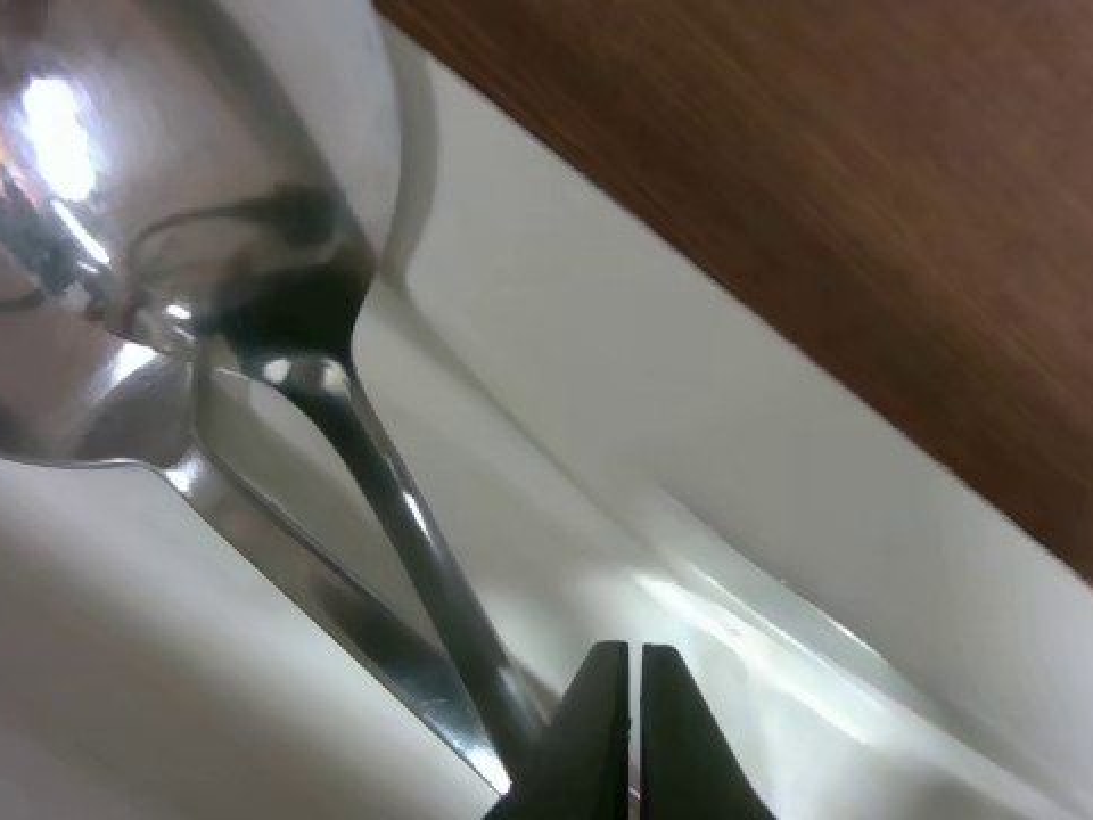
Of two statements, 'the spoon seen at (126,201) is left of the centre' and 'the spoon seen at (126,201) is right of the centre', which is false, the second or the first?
the second
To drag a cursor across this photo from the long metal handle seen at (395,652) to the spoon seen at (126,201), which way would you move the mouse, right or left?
left
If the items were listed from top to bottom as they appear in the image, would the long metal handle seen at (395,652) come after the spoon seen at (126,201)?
yes
